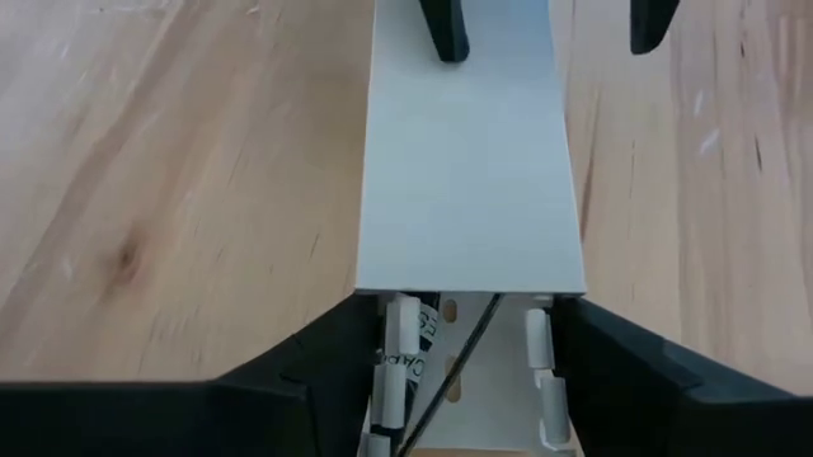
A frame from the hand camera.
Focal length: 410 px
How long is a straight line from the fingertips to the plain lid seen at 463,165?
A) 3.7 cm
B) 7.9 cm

A)

